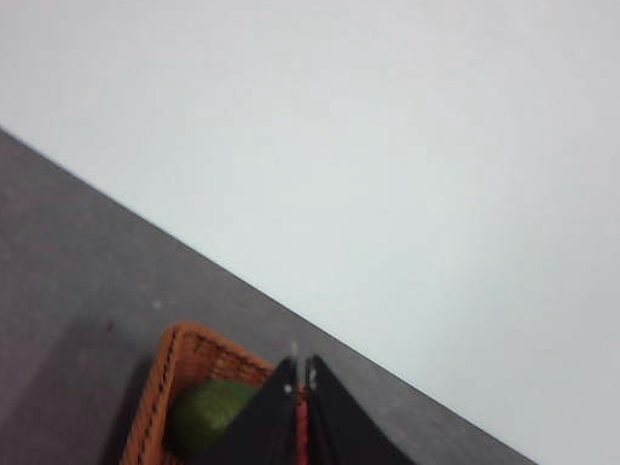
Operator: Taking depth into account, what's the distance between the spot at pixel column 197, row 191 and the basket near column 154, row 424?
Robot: Roughly 46.9 cm.
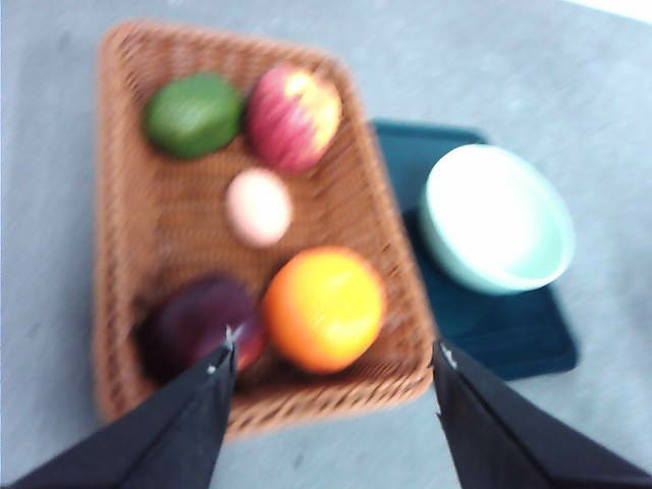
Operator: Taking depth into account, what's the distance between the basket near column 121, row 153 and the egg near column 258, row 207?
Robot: Roughly 9.2 cm.
